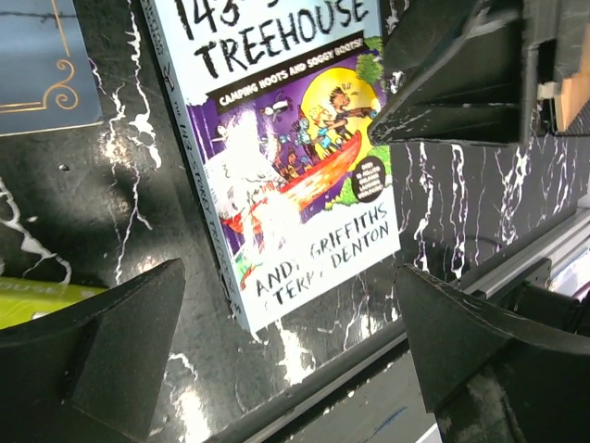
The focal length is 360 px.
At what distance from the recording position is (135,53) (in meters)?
0.167

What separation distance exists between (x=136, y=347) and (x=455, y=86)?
17.4 cm

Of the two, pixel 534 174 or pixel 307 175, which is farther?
pixel 534 174

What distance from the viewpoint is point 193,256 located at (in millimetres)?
202

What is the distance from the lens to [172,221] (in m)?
0.191

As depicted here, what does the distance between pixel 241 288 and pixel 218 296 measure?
0.074 ft

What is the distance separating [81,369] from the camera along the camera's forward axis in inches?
2.99

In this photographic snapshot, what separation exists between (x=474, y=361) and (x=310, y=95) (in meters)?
0.161

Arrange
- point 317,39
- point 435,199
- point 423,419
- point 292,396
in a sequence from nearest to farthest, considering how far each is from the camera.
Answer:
point 317,39, point 292,396, point 435,199, point 423,419

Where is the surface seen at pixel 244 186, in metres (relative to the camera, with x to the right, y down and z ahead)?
(-0.027, -0.018, 0.191)

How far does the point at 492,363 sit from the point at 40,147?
180 millimetres

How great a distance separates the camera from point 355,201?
0.238 meters

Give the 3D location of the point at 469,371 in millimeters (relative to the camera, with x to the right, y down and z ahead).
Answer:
(43, 37, 89)

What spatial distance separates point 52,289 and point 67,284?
1.3 cm

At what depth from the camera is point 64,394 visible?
7.1 centimetres

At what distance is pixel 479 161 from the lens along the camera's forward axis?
0.365 meters

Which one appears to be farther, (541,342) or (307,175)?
(307,175)

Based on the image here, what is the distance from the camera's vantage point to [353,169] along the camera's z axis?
23.1 cm

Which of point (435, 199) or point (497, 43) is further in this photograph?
point (435, 199)

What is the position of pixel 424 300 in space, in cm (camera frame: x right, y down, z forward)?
(4.3, 2.6, 11.8)

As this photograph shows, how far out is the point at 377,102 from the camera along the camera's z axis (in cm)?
23.0

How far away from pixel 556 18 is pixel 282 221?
14.9 centimetres

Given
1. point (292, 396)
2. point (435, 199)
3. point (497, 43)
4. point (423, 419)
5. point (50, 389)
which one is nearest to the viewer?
point (50, 389)
